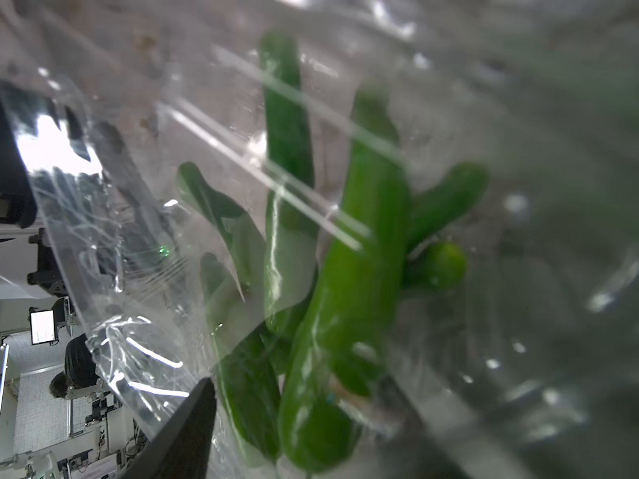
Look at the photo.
In three-dimensional space, how far apart are the surface at 285,427 and the surface at 554,224? Measure in inches. No need to be exact. Say it as you would aloud. Four inches.
For this image, is the surface at 385,403 less than 2 inches away from the camera? No.
How far into the scene is the surface at 554,224, counting from the camera? Measure in inches. No need to be exact. Say it as you would aloud. Three inches.
Give the depth of the surface at 285,427 relative to the camera. Measure in inches. No need to be exact. Say it as you would aloud. Three inches.
How far is it from the surface at 505,161 over to the surface at 483,324? Measure in inches. No need to be exact. Say it as you would aloud. Two inches.
How much distance separates the camera from the surface at 516,183? Measure in inches. No need to be exact. Say it as you would aloud. Three inches.
